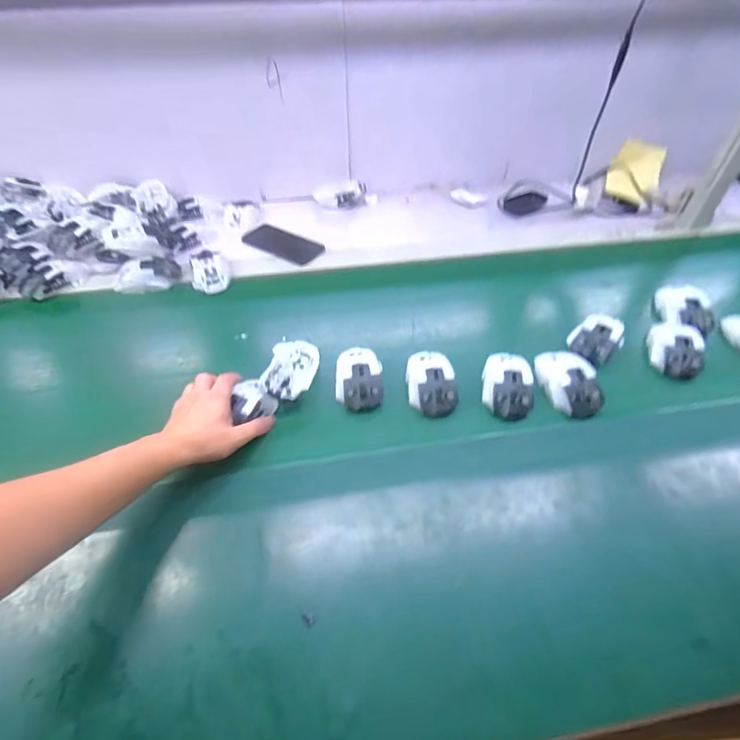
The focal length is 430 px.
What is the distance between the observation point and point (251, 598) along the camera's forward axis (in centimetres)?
45.4

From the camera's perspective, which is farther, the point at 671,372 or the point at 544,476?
the point at 671,372

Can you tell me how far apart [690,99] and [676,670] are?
1.09 metres

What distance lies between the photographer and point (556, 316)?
0.76 metres

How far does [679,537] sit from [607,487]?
89 mm

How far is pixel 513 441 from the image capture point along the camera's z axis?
58.0 cm

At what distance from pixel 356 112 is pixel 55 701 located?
1.08 meters

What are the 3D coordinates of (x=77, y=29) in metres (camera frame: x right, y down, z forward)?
(-0.523, -0.609, 0.764)

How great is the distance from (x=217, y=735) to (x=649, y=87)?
4.194 feet

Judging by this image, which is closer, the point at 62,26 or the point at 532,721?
the point at 532,721

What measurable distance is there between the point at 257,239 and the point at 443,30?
53.9 cm

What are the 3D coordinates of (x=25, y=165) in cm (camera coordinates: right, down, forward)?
(-77.3, -46.0, 96.0)

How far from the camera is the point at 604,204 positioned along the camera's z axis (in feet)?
3.10

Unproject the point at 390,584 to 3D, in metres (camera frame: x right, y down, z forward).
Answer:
(0.022, 0.233, 0.464)

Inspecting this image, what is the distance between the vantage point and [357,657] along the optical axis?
0.42 metres

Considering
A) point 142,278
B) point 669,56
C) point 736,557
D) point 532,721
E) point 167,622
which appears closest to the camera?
point 532,721

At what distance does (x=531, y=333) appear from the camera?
73.7 centimetres

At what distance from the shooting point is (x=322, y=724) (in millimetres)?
377

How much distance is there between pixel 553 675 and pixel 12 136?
4.334ft

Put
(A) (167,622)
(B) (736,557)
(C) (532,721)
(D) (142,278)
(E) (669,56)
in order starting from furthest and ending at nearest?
(E) (669,56) → (D) (142,278) → (B) (736,557) → (A) (167,622) → (C) (532,721)

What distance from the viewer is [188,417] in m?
0.50

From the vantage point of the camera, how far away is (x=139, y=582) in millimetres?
445

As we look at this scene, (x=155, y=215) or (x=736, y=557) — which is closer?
(x=736, y=557)
